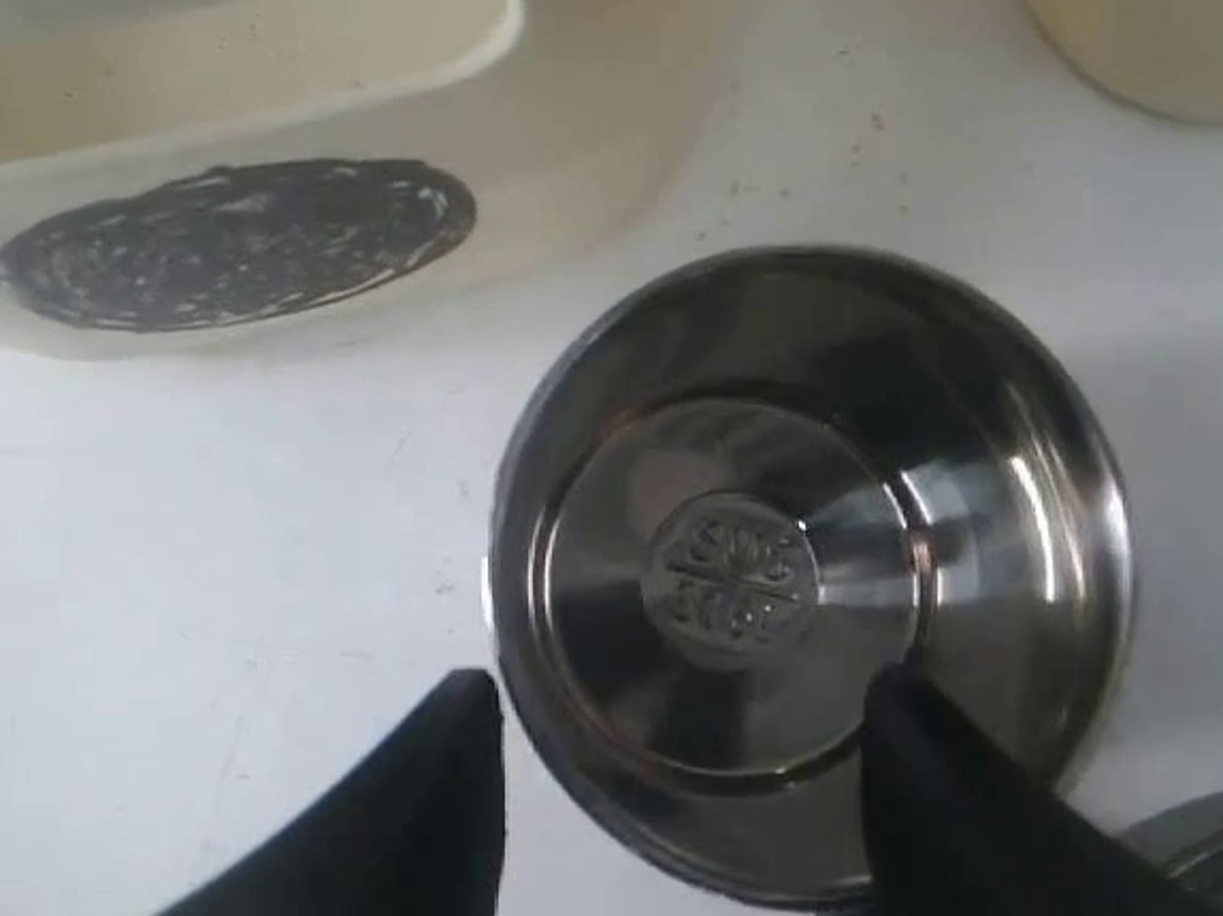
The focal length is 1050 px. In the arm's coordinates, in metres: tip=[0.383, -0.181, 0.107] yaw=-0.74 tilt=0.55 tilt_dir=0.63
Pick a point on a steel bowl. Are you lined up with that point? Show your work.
Steel bowl: at (940, 520)
Where the gripper would land: (623, 703)
Offset right in the image ≈ 0.047 m
Offset up in the image ≈ 0.031 m
Image right, in the arm's axes = (cos(yaw), sin(yaw)) = (cos(-0.74), sin(-0.74)) = (0.738, -0.674)
Image up, in the arm's axes = (-sin(yaw), cos(yaw)) = (0.674, 0.738)
Move = offset right · image right + offset up · image up = 0.047 · (0.738, -0.674) + 0.031 · (0.674, 0.738) = (0.056, -0.009) m
New position = tip + move = (0.383, -0.181) + (0.056, -0.009) = (0.439, -0.190) m
Distance to move = √(0.056² + (-0.009)²) = 0.057 m
Lined up (within 0.02 m)? 0.057 ≥ 0.02, so no
